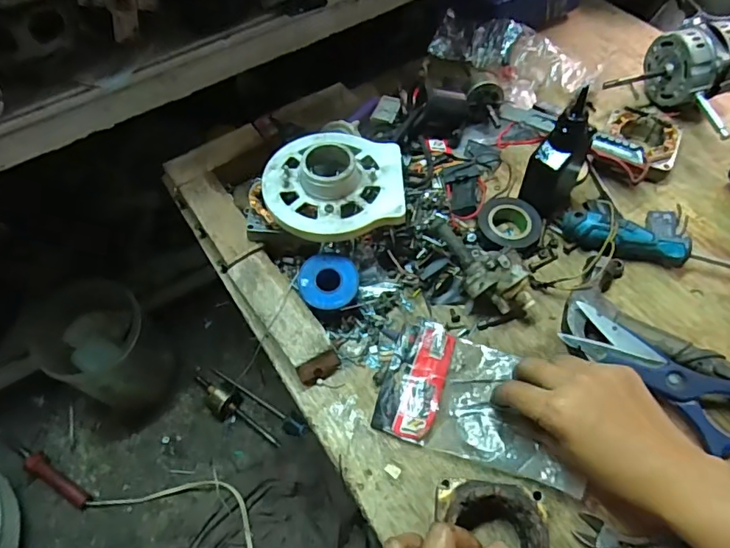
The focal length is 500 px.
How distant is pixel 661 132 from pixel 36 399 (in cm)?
92.9

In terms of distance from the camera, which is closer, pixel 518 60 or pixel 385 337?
pixel 385 337

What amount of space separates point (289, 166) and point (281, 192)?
31mm

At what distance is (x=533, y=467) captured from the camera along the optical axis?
386mm

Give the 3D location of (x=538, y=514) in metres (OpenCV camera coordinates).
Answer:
(0.118, 0.163, 0.341)

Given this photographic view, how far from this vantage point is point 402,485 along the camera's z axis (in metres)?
0.39

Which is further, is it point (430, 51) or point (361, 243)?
point (430, 51)

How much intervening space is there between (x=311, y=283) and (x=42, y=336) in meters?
0.45

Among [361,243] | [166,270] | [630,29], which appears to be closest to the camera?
[361,243]

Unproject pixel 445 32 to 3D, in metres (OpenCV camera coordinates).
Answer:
(0.103, -0.309, 0.642)

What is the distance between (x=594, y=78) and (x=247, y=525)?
2.327 feet

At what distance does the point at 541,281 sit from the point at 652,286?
0.333 ft

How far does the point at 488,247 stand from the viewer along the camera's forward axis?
496 mm

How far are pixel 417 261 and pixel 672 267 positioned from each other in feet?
0.80

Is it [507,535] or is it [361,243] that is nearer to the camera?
[507,535]

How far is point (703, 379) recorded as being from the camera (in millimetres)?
393

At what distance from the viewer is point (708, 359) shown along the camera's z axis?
411 mm

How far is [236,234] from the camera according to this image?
1.574 feet

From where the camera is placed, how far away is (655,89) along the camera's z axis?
1.933 ft

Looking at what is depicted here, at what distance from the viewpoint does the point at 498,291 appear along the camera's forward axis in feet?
1.43

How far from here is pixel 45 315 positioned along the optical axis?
675mm

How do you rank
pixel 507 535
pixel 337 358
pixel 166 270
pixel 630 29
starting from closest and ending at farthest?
pixel 507 535 < pixel 337 358 < pixel 630 29 < pixel 166 270

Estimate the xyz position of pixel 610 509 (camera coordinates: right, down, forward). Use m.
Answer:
(0.184, 0.177, 0.377)
